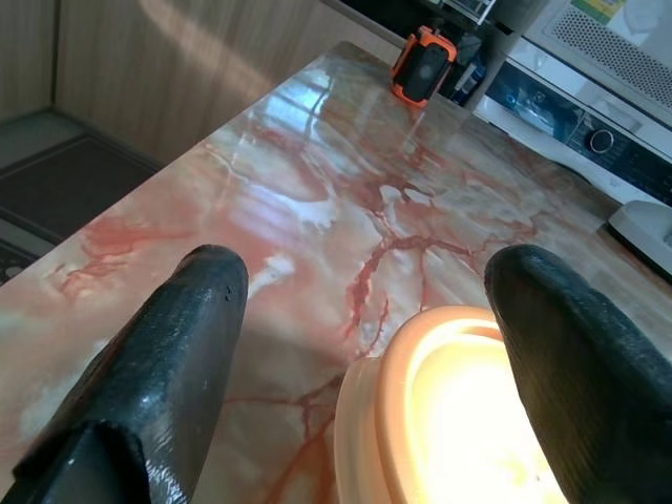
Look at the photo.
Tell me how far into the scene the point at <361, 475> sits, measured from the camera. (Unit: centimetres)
Approximately 11.5 cm.

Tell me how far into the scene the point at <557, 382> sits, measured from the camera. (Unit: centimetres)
Approximately 7.4 cm.

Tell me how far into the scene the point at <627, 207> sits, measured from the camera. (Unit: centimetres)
Approximately 64.4 cm.

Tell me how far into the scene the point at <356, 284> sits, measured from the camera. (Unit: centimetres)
Approximately 25.7 cm.

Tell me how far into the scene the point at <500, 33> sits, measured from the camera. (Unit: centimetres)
Approximately 100.5 cm.

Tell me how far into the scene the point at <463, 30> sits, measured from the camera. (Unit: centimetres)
Approximately 101.5 cm.

